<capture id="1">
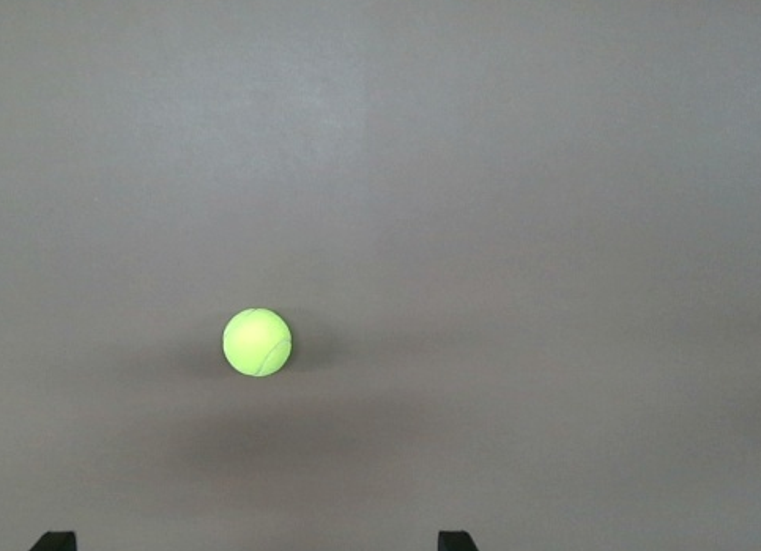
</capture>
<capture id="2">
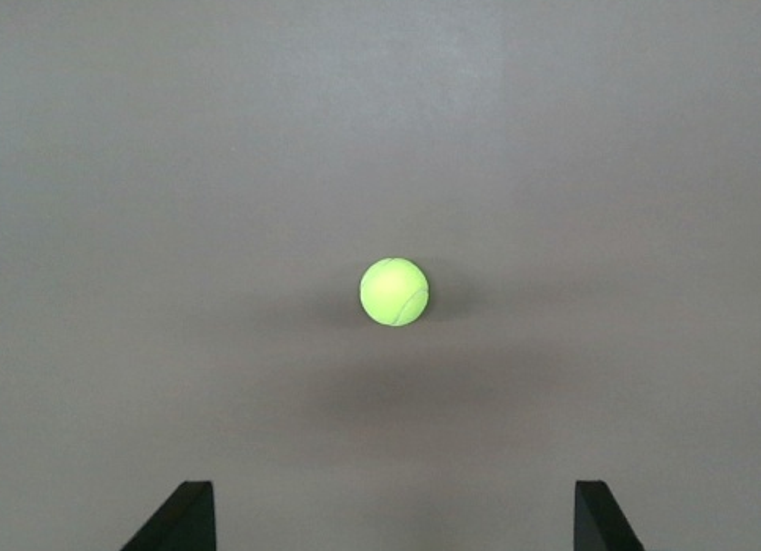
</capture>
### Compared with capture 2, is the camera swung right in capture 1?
yes

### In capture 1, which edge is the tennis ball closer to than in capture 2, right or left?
left

